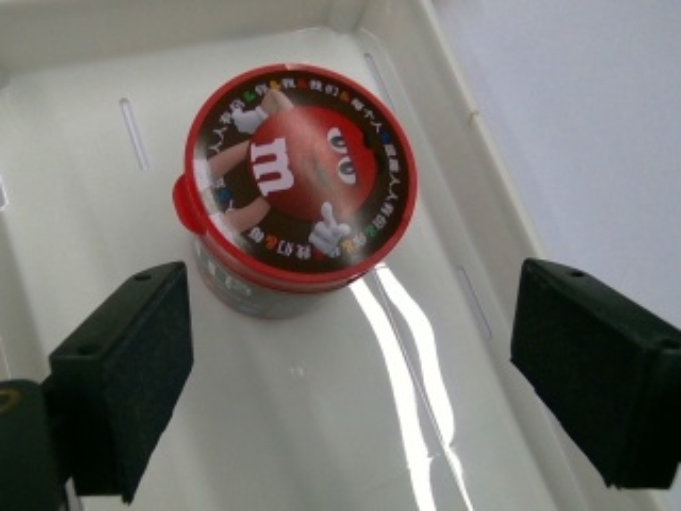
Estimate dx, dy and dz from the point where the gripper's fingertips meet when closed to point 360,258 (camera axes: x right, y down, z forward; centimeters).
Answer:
(0.3, -0.6, 0.9)

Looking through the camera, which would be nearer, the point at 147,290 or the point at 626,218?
the point at 147,290

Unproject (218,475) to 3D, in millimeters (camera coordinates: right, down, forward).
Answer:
(-46, 83, 171)

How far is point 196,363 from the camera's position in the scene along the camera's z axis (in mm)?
178

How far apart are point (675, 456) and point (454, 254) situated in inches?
6.06

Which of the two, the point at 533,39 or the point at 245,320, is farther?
the point at 533,39

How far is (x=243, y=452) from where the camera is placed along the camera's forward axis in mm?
176

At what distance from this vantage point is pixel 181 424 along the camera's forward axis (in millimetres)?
172

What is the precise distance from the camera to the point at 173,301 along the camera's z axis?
8.5 cm

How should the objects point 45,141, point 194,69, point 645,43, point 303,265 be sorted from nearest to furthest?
1. point 303,265
2. point 45,141
3. point 194,69
4. point 645,43

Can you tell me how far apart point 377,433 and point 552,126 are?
19.0cm

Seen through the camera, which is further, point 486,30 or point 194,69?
point 486,30

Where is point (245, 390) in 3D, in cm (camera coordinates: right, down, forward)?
(-3.8, 5.4, 18.1)

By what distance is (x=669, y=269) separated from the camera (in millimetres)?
262

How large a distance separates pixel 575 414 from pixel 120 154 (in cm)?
18.4

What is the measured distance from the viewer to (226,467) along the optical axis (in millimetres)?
173

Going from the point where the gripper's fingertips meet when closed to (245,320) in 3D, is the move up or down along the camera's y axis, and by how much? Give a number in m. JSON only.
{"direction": "down", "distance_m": 0.020}

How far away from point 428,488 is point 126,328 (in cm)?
16.5

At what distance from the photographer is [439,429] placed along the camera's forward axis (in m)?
0.20

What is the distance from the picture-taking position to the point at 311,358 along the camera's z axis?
19.2 cm

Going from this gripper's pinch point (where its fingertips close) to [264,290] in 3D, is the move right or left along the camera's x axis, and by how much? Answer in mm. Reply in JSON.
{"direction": "left", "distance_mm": 24}

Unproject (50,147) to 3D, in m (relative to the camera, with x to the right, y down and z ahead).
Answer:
(-0.118, -0.044, 0.181)

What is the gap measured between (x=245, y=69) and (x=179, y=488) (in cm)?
18.1

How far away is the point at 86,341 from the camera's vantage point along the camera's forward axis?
65 mm

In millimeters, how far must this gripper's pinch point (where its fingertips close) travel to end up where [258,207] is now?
30

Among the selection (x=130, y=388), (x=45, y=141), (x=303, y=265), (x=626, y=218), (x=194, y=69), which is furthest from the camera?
(x=626, y=218)

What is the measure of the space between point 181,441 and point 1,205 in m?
0.12
